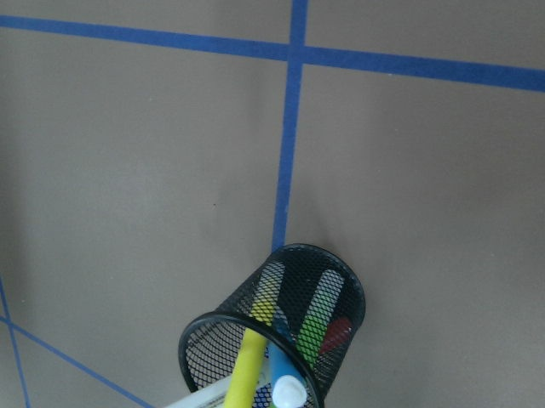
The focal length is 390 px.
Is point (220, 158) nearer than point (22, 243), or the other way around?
point (220, 158)

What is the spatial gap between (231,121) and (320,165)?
71 millimetres

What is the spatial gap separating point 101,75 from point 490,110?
0.916 ft

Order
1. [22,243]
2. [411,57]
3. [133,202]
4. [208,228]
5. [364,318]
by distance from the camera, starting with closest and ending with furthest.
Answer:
1. [411,57]
2. [364,318]
3. [208,228]
4. [133,202]
5. [22,243]

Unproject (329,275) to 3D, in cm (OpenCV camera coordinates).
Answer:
(3.7, 4.8, 25.6)

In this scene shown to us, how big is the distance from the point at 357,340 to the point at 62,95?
31.9 centimetres

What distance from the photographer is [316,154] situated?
0.252 meters

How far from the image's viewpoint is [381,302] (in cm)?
26.6

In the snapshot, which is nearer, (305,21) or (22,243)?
(305,21)

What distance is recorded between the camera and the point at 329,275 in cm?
25.6

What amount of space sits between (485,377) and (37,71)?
427 mm

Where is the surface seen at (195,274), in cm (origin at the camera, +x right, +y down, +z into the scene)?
(-6.7, 6.2, 34.1)

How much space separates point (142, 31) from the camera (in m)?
0.283

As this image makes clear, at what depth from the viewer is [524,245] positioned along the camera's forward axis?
21.3 cm

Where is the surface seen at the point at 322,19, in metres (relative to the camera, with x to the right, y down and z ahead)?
(0.028, -0.104, 0.223)

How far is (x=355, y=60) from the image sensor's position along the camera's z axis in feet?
0.730

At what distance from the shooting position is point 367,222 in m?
0.251

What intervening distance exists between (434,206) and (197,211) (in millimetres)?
177

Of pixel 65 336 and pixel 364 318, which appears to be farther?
pixel 65 336

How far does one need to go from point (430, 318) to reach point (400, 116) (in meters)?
0.131

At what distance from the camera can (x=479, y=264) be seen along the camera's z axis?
22.8 cm

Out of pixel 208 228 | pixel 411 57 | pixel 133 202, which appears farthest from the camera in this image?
pixel 133 202

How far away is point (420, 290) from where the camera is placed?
25.0 cm
